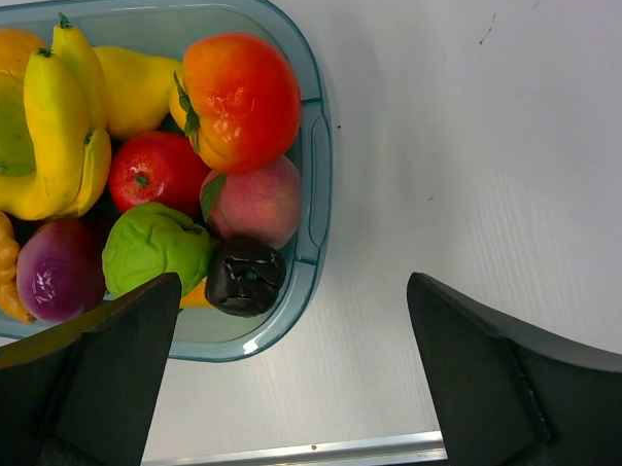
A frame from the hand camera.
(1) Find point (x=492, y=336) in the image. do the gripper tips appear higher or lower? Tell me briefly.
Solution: The gripper tips are higher in the image.
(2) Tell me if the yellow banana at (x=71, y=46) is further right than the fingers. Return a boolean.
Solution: False
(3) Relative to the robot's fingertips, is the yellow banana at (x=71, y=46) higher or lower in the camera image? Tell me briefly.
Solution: The yellow banana at (x=71, y=46) is higher in the camera image.
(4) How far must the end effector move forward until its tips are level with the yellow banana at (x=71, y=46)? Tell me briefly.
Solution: About 14.6 cm.
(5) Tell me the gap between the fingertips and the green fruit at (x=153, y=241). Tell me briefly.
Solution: Close to 12.5 cm.
